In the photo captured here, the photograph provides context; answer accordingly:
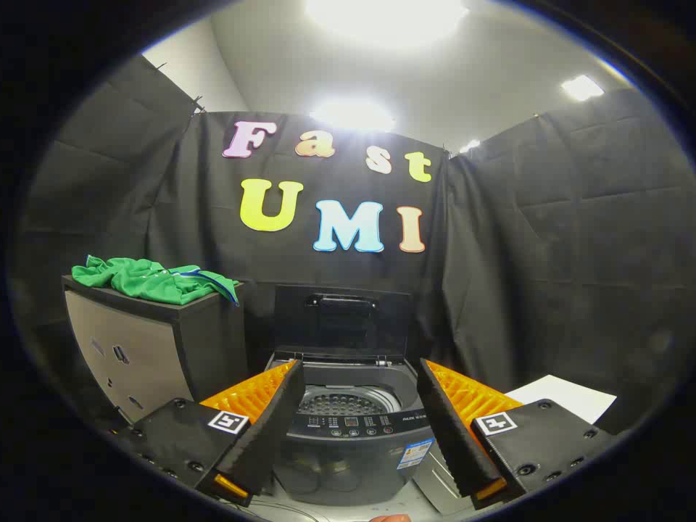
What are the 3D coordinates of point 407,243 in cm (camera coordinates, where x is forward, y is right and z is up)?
(126.4, 32.4, 11.3)

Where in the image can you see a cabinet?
(144, 341)

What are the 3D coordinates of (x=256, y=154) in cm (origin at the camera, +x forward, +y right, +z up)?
(111.8, -51.5, 67.6)

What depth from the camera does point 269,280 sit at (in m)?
1.07

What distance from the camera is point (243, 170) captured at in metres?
1.09

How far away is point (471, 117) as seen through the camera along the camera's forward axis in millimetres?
1813

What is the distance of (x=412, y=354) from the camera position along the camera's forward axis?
121.9cm

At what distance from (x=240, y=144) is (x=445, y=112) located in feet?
7.08

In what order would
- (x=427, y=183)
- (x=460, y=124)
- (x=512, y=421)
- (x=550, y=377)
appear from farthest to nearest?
(x=460, y=124) → (x=427, y=183) → (x=550, y=377) → (x=512, y=421)

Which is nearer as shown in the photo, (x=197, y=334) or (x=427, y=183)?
(x=197, y=334)

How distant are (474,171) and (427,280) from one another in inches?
31.91

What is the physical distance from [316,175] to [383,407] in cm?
122.1

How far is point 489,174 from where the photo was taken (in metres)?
1.05

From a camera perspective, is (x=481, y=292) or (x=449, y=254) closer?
(x=481, y=292)

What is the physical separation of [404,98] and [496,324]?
264.1cm

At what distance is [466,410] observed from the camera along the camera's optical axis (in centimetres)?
7.4

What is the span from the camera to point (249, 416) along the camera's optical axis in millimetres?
72

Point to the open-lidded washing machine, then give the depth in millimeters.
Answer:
[351, 428], 303 millimeters

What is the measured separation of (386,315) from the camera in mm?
592
